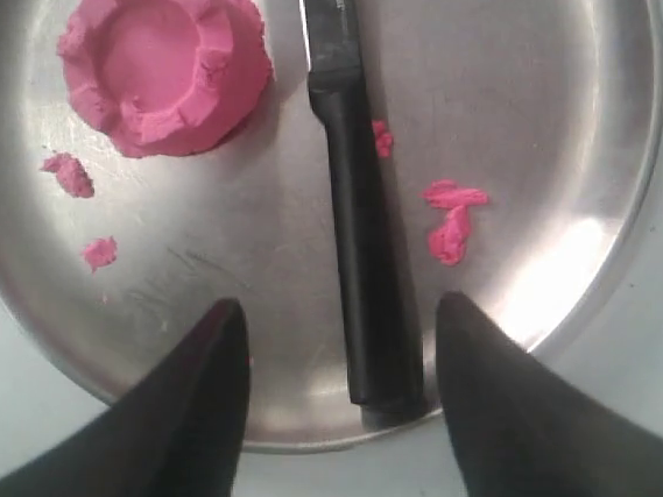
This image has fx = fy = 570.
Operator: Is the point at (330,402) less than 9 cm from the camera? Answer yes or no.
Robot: No.
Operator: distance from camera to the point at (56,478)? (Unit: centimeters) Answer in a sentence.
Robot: From the viewpoint of this photo, the point at (56,478) is 6.6 cm away.
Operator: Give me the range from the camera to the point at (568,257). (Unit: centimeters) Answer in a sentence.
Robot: The distance between the lens and the point at (568,257) is 19.9 cm.
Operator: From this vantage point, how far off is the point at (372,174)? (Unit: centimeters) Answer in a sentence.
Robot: The camera sees the point at (372,174) at a depth of 19.6 cm.
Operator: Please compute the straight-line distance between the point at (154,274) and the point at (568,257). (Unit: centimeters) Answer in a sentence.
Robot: The segment joining the point at (154,274) and the point at (568,257) has a length of 14.9 cm.
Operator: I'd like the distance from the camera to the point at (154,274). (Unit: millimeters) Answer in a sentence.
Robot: Seen from the camera, the point at (154,274) lies at a depth of 217 mm.
